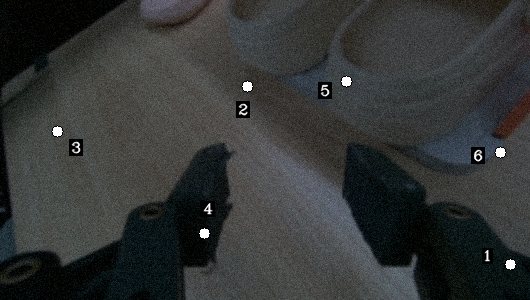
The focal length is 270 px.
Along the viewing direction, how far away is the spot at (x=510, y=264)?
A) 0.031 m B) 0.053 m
B
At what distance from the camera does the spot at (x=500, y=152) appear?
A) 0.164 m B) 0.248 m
A
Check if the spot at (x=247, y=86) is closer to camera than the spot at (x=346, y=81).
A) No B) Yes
A
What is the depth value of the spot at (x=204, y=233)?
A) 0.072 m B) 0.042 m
A
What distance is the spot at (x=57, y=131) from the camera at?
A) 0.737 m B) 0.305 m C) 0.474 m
B
